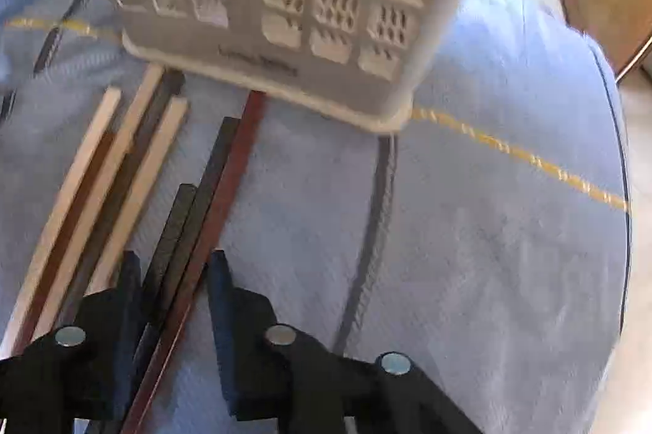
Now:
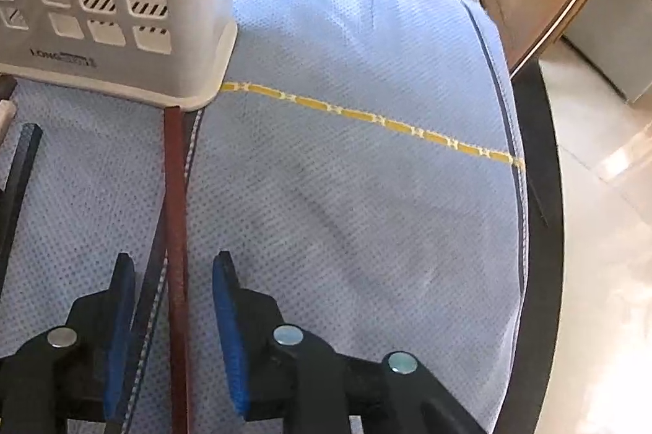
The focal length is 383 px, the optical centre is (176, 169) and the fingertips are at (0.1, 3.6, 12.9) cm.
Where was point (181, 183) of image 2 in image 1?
[382, 211]
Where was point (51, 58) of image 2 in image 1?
[243, 60]
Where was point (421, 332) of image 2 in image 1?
[553, 367]
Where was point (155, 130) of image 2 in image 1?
[355, 152]
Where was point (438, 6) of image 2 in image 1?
[573, 48]
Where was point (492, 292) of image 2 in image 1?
[603, 331]
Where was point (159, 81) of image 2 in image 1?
[365, 103]
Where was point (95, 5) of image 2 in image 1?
[329, 17]
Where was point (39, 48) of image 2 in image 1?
[233, 48]
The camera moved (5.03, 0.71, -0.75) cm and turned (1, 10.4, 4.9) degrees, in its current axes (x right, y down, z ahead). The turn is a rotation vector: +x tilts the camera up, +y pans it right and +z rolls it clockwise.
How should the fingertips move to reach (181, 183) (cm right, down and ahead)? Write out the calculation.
Same point in image 1: (382, 211)
Lens distortion: too large to triangulate
Depth by eye: about 14.0 cm
Right of the camera = (x - centre x) * depth / focal length = (181 - 176) * 14.0 / 383 = 0.2 cm
Down from the camera = (y - centre y) * depth / focal length = (183 - 169) * 14.0 / 383 = 0.5 cm
From the fingertips = (right, down, depth) - fingertips = (0.2, 0.5, 14.0) - (0.1, 3.6, 12.9) = (0.1, -3.1, 1.1) cm
Would closing now pinch that exact spot? no
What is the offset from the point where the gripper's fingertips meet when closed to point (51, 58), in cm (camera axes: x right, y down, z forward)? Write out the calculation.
Same point in image 1: (243, 60)
Lens distortion: too large to triangulate
Depth by eye: about 15.3 cm
Right of the camera: about -5.4 cm
Down from the camera: about -4.8 cm
From the fingertips = (right, down, depth) - fingertips = (-5.4, -4.8, 15.3) - (0.1, 3.6, 12.9) = (-5.5, -8.4, 2.4) cm
Would closing now pinch that exact spot? no
